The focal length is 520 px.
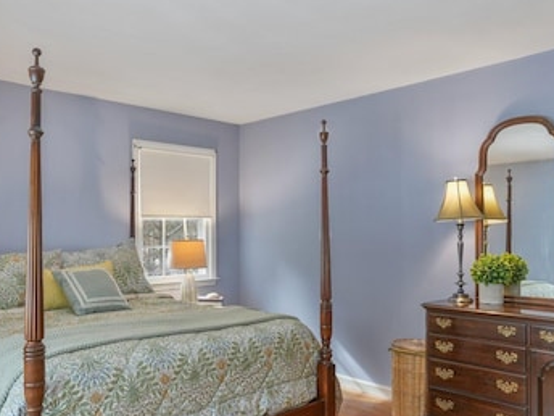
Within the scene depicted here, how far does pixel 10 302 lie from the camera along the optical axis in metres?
3.25

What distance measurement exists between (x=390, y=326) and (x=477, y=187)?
50.1 inches

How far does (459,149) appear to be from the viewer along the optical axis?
3.83 m

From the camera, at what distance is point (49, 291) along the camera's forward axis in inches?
131

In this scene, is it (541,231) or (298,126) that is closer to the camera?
(541,231)

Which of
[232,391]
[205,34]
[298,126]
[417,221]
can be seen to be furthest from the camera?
[298,126]

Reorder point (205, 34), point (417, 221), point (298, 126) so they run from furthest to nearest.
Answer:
1. point (298, 126)
2. point (417, 221)
3. point (205, 34)

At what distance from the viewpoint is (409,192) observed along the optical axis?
4.09 m

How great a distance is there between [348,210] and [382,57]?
139 centimetres

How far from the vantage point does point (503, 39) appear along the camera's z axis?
3234 mm

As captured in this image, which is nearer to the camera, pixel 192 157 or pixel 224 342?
pixel 224 342

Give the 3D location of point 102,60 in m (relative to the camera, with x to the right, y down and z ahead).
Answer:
(-1.15, -0.96, 3.47)

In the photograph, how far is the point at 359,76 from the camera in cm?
392

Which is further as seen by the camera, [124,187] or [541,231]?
[124,187]

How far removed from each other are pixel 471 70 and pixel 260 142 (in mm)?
2149

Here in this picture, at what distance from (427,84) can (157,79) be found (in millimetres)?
2012

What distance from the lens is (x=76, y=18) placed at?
9.24ft

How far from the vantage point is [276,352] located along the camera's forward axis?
2.63m

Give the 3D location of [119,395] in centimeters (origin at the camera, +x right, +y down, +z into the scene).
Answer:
(-62, 74, 200)

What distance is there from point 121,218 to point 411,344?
2.58 m

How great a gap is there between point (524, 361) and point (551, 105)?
1609 millimetres

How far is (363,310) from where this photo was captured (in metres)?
4.35

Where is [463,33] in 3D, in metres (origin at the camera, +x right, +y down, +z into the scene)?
(1.07, -1.00, 3.12)
